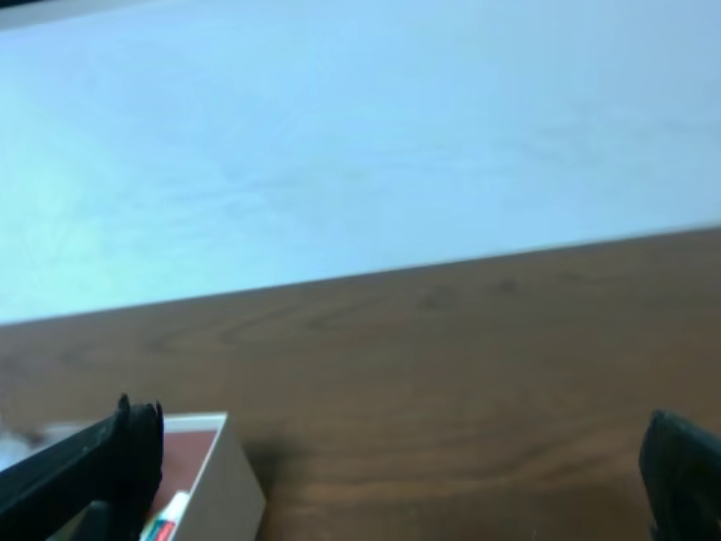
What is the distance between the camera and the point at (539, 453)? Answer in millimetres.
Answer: 351
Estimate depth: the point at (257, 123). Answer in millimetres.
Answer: 567
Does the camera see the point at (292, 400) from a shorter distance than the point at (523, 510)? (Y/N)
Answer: N
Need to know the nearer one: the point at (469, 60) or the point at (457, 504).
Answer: point at (457, 504)
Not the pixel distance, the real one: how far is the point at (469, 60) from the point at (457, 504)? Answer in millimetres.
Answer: 430
